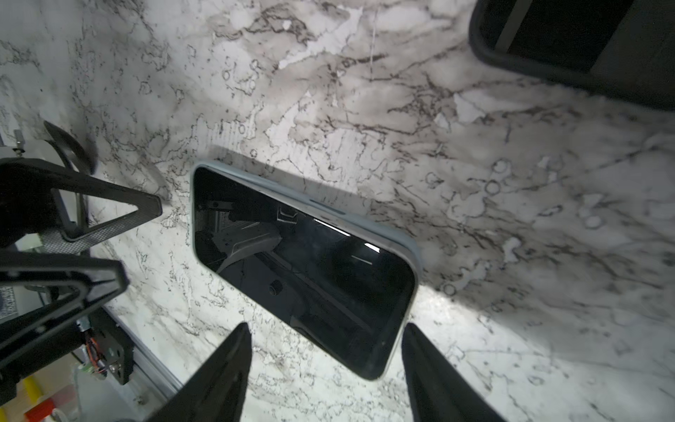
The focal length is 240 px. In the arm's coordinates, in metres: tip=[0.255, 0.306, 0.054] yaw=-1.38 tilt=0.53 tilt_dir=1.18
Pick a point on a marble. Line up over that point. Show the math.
Marble: pixel (345, 97)
Where the gripper would land: (351, 297)
Error right in the image ≈ -0.007 m
Error up in the image ≈ 0.093 m
Image right, in the arm's axes = (cos(yaw), sin(yaw)) = (cos(-1.38), sin(-1.38)) = (0.190, -0.982)
Image up, in the arm's axes = (-sin(yaw), cos(yaw)) = (0.982, 0.190)
Move = error right × image right + error up × image up = -0.007 × (0.190, -0.982) + 0.093 × (0.982, 0.190) = (0.090, 0.025) m
Target = tip + move = (0.255, 0.306) + (0.090, 0.025) = (0.345, 0.331) m
Distance to move = √(0.090² + 0.025²) = 0.093 m
Lined up before moving (within 0.02 m)? 0.093 ≥ 0.02, so no
